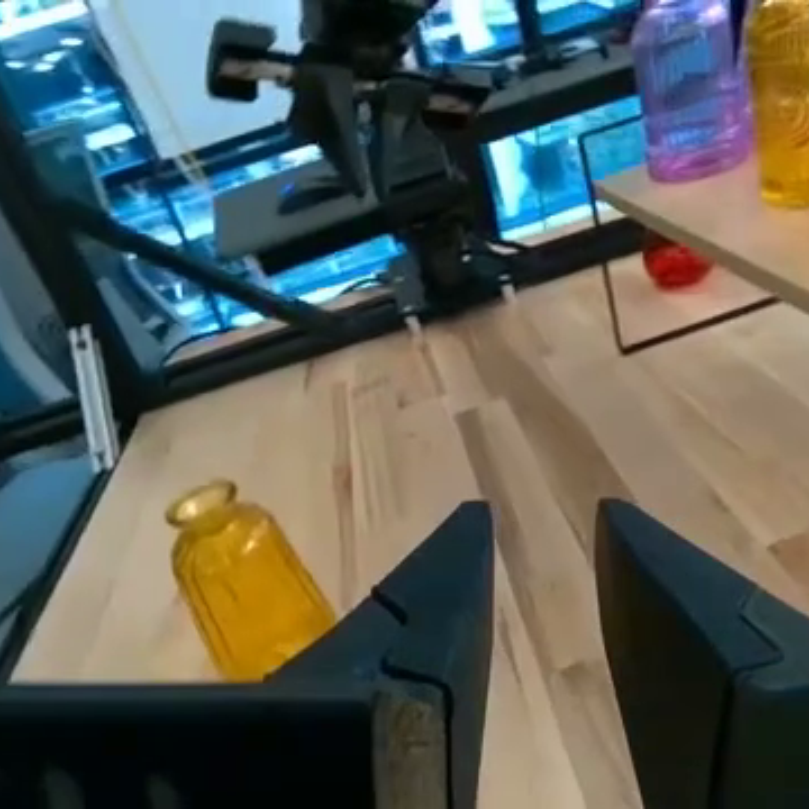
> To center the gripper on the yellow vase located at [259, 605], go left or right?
left
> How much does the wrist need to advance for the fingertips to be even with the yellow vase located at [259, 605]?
about 21.1 centimeters
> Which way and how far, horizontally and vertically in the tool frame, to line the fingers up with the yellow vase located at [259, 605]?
11.8 centimeters to the left, 16.5 centimeters down
